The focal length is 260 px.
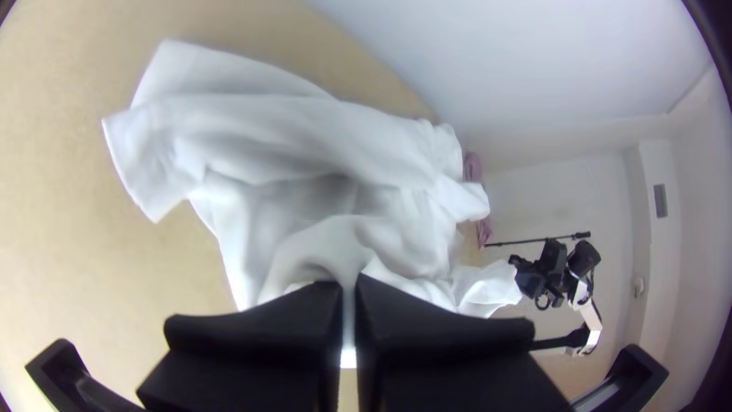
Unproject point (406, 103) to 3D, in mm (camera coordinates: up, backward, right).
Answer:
(196, -443, 107)

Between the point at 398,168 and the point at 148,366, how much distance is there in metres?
0.316

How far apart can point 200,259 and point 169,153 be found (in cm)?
6.5

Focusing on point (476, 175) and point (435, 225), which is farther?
point (476, 175)

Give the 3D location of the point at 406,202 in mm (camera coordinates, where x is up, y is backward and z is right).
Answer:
(11, -337, 76)

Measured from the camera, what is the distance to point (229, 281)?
5.89 inches

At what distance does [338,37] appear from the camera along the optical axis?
0.299 meters

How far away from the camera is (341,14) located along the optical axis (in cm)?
37.1

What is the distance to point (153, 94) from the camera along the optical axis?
117 millimetres

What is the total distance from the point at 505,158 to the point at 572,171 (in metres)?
0.781

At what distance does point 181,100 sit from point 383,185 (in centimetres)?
22.4

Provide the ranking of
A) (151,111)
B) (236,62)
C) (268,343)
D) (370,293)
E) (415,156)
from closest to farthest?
(268,343)
(370,293)
(151,111)
(236,62)
(415,156)

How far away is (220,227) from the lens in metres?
0.147

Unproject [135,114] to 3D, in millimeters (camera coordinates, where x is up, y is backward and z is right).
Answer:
(55, -107, -122)

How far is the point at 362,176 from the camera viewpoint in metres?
0.263

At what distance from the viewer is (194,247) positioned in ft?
0.448

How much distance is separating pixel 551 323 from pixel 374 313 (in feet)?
7.384

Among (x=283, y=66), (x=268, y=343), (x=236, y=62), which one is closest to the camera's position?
(x=268, y=343)

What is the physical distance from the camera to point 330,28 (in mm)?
285

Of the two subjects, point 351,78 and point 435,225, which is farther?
point 435,225

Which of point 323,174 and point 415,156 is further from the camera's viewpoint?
point 415,156

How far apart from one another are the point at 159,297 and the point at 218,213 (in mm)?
63

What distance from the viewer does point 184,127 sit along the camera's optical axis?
128 millimetres
